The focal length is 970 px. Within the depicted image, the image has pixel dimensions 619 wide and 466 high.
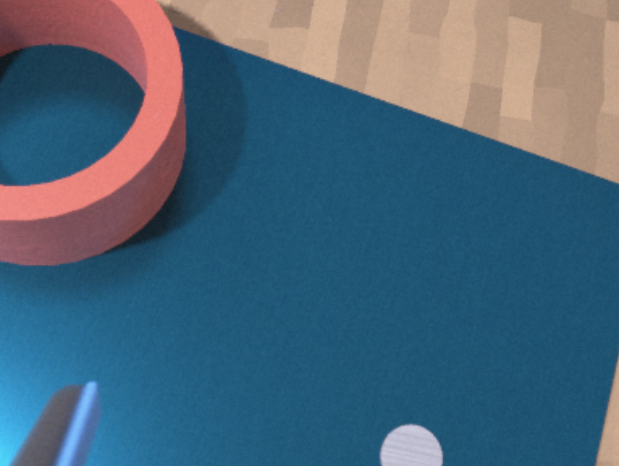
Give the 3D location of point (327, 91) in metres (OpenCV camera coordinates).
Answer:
(0.007, -0.054, 0.370)

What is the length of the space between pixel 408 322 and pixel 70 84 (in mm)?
153

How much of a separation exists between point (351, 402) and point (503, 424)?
53 millimetres

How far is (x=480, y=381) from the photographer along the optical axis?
1.116 ft

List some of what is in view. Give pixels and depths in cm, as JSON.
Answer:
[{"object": "coin", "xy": [411, 457], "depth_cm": 32.8}]

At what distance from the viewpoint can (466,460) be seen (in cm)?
33.1

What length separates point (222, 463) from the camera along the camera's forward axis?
32.4cm

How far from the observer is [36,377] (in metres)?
0.327

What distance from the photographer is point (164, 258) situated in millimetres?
343

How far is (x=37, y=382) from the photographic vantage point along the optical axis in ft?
1.071

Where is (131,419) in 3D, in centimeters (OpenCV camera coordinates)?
(-5.9, 6.1, 32.5)

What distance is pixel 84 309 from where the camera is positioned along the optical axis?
335 mm

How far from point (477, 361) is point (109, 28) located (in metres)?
0.176

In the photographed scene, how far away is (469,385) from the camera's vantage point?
339mm
